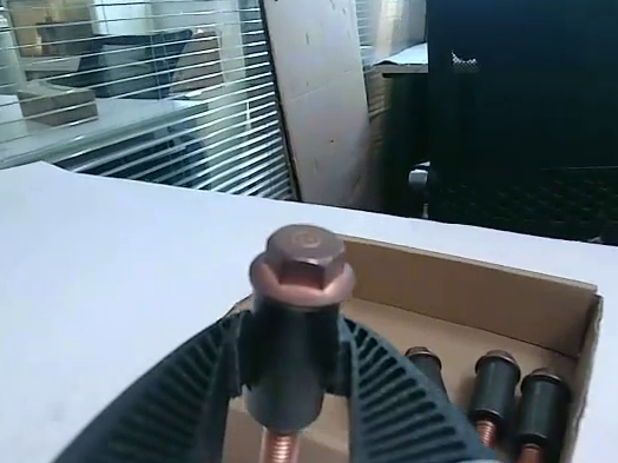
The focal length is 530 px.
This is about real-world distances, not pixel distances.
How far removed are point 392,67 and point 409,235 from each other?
117.2cm

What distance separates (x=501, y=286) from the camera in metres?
0.285

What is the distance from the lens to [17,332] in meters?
0.349

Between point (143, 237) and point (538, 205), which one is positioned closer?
point (143, 237)

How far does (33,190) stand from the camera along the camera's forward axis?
2.102ft

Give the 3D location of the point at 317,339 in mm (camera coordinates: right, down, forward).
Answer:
(2, 23, 113)

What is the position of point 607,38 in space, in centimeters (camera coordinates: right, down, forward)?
(33.9, -21.9, 61.0)

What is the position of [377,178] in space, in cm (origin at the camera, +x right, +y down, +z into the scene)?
(19.7, -15.1, 152.0)

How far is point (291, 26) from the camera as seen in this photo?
1.121 m

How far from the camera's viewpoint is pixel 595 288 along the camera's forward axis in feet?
0.851

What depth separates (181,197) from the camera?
0.579 metres

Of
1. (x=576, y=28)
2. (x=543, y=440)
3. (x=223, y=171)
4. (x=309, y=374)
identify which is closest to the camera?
(x=309, y=374)

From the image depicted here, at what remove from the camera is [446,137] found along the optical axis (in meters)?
0.729

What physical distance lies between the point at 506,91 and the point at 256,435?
0.593m

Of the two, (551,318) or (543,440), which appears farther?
(551,318)

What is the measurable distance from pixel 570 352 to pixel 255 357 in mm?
218

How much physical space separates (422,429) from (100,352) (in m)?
0.276

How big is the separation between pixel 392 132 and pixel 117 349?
4.437 ft

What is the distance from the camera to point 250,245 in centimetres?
44.7

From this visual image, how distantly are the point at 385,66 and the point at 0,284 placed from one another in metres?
1.284

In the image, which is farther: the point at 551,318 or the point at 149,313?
the point at 149,313

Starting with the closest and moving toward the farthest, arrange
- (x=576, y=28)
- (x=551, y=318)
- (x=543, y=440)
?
1. (x=543, y=440)
2. (x=551, y=318)
3. (x=576, y=28)

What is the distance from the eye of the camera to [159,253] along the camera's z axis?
1.464 ft
